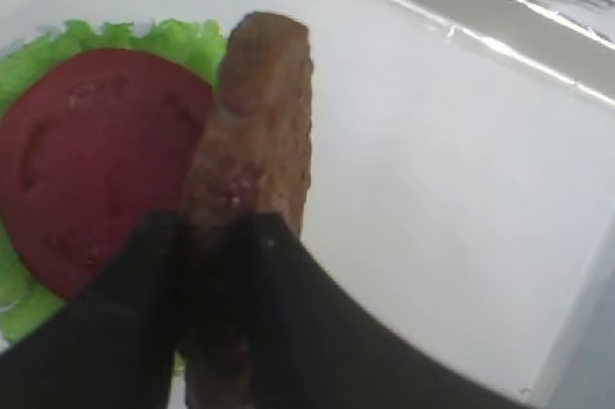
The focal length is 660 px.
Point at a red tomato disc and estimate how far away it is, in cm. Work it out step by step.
Position in the image: (93, 149)
Endpoints: (8, 232), (187, 71)
Size in the image = sqrt((187 - 8)^2 + (232 - 71)^2) = 241 px
Real size: about 7.5 cm
Distance from the camera = focal length * real size / size in the image = 660 * 7.5 / 241 = 20.5 cm
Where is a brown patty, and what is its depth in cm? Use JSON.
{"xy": [253, 158], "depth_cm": 11.8}
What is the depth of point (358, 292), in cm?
24.4
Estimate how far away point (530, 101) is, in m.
0.244
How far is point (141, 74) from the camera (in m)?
0.208
